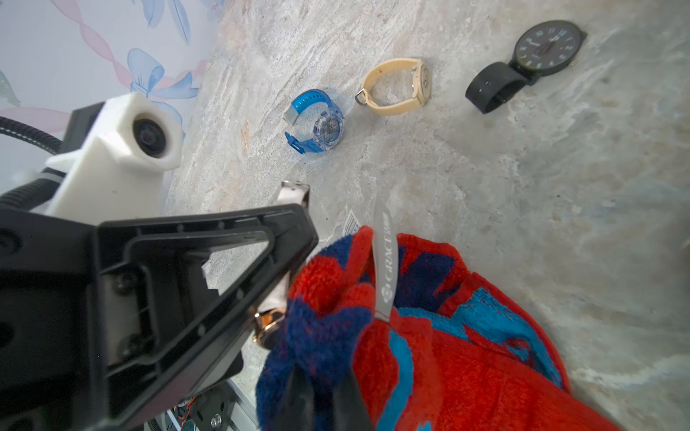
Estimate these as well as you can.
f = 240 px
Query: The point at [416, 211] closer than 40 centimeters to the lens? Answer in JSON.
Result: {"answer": true}
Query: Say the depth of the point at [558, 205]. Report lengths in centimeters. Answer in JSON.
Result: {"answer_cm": 17.5}
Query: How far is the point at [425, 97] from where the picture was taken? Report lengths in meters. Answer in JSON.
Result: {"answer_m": 0.226}
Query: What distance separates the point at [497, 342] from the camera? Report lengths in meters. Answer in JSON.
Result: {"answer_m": 0.167}
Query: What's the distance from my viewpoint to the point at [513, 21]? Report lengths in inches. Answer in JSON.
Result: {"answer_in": 8.2}
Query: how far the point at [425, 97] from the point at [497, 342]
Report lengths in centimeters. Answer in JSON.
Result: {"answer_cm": 19.6}
